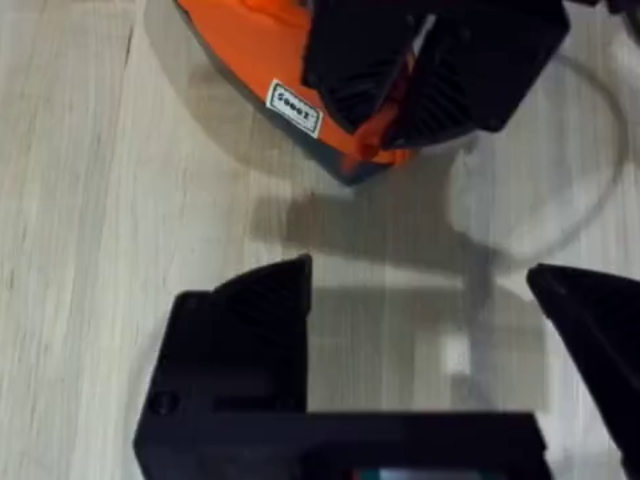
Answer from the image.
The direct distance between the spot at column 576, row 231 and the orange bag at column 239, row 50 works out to 23.6 cm.
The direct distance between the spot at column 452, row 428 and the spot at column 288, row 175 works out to 23.9 cm.
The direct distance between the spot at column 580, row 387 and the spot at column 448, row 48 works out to 21.6 cm.
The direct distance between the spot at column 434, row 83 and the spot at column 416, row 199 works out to 11.5 cm.
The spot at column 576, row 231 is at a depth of 31.2 cm.
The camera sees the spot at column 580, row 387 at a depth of 29.0 cm.
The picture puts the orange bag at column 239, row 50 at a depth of 27.8 cm.
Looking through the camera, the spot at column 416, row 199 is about 31.9 cm away.
